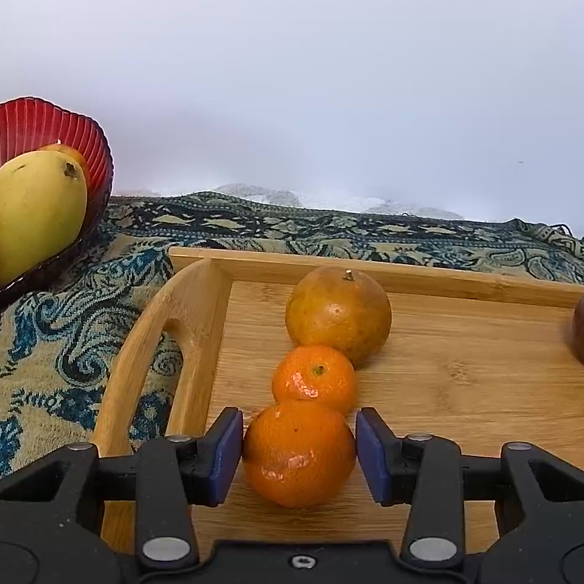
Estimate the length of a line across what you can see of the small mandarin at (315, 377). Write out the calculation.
True span: about 3.6 cm
Edges: (276, 368), (358, 387)
Span in the image = sqrt((358 - 276)^2 + (387 - 368)^2) = 84 px
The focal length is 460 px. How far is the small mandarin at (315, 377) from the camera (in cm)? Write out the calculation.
Depth = focal length * true span / span in the image = 460 * 3.6 / 84 = 19.7 cm
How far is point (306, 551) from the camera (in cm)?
6.2
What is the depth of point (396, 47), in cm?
43.1
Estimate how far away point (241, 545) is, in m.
0.06
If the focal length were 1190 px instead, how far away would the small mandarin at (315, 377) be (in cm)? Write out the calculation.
Depth = focal length * true span / span in the image = 1190 * 3.6 / 84 = 51.0 cm
